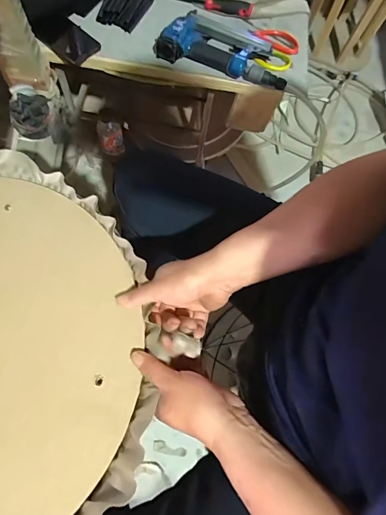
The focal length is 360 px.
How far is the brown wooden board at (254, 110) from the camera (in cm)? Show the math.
Edge pixels: (260, 87), (248, 132)
Physical size ~ 10.0 cm
Size in the image = sqrt((260 - 248)**2 + (132 - 87)**2) = 47 px
Distance from the camera = focal length * physical size / size in the image = 360 * 10.0 / 47 = 76.6 cm
